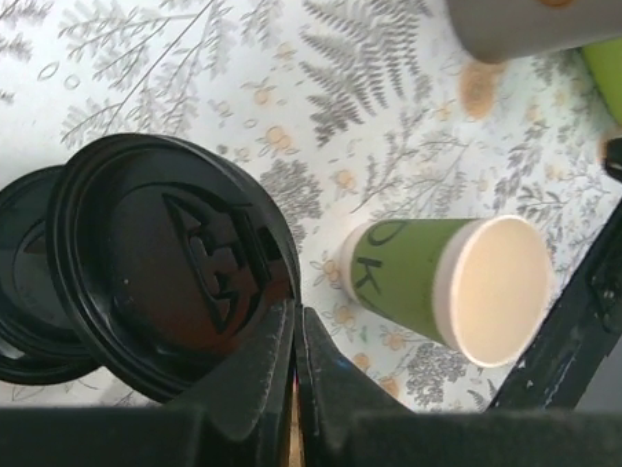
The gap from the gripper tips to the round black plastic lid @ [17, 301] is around 0.150 meters.
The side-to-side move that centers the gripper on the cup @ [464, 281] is 0.086 meters to the right.
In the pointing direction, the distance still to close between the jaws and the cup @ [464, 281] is 0.085 meters.
